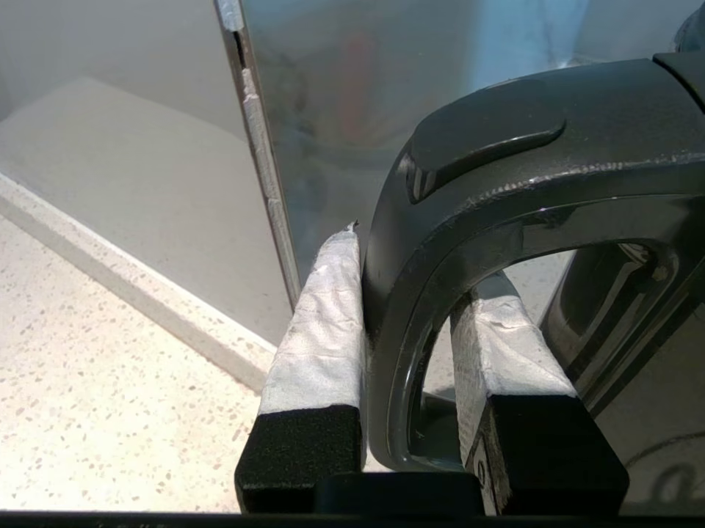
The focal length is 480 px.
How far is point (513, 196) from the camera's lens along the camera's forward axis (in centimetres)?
8.4

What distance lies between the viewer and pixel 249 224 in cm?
18.3

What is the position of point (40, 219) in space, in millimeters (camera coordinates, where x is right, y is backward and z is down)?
(-225, -346, -32)

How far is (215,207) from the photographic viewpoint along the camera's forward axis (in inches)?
7.56

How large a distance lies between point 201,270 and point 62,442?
13.5 centimetres

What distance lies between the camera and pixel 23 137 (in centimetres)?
29.0

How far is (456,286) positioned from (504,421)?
3.1cm

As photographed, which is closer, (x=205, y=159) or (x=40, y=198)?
(x=205, y=159)

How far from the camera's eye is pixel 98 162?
0.24 meters

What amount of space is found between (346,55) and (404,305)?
101 mm

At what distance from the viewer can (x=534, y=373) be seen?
0.281 feet

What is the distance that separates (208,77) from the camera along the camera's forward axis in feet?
0.45

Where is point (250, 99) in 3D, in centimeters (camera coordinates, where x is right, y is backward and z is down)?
(-2.9, -13.8, -4.7)

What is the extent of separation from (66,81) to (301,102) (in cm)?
11.8

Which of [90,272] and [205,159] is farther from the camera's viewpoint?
[90,272]

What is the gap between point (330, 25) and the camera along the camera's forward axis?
0.15m

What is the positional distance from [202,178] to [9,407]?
0.721 ft

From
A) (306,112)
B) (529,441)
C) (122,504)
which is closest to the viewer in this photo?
(529,441)

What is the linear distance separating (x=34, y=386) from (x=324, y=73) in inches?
10.77

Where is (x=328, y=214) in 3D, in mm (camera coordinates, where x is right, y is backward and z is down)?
(-10, -196, -20)

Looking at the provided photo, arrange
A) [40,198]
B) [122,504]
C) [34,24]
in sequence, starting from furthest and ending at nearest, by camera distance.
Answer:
[40,198] > [122,504] > [34,24]

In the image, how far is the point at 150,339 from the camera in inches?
12.52

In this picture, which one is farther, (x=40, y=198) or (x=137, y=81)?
(x=40, y=198)
